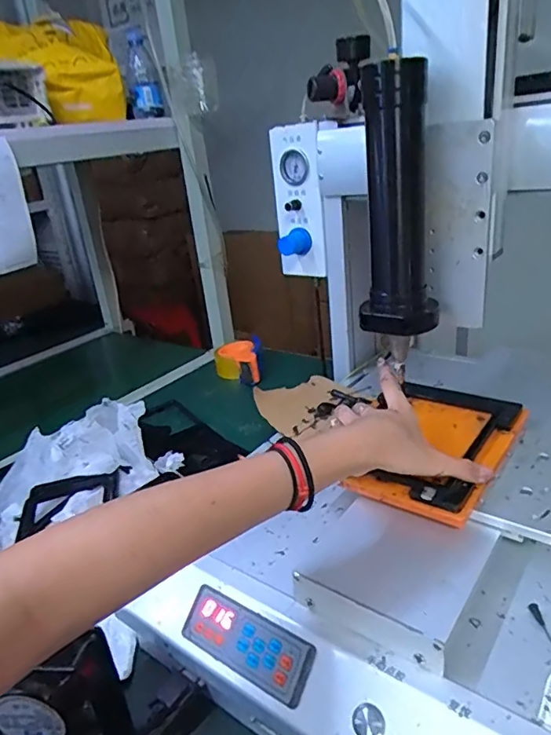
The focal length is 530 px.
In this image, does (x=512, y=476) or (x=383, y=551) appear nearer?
(x=383, y=551)

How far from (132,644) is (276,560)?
194 millimetres

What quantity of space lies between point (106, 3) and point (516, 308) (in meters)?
2.076

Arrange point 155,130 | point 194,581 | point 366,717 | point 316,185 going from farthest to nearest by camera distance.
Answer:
point 155,130
point 316,185
point 194,581
point 366,717

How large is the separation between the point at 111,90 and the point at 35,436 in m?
0.670

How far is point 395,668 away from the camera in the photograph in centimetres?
35.7

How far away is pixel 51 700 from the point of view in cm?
40.5

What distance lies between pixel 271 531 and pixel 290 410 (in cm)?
21.9

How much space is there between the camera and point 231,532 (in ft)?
1.111

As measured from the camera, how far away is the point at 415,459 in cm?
39.9

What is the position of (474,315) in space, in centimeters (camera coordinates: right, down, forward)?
(20.6, -5.4, 54.5)

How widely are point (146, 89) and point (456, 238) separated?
31.65 inches

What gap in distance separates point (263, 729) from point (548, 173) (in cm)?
58.3

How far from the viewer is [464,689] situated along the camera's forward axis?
0.339 meters

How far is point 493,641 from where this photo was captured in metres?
0.370

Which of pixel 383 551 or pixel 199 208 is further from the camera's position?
pixel 199 208

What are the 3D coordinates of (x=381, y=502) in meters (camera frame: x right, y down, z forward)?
(0.092, 0.118, 0.457)

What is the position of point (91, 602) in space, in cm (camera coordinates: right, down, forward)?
(-10.1, 12.9, 28.9)

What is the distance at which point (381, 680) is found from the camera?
1.161 ft

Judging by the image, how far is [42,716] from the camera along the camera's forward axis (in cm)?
41.1

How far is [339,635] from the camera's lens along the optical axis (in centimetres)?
38.8

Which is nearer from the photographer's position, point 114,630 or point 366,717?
point 366,717

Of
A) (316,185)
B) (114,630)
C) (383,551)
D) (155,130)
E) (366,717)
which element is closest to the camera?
(366,717)
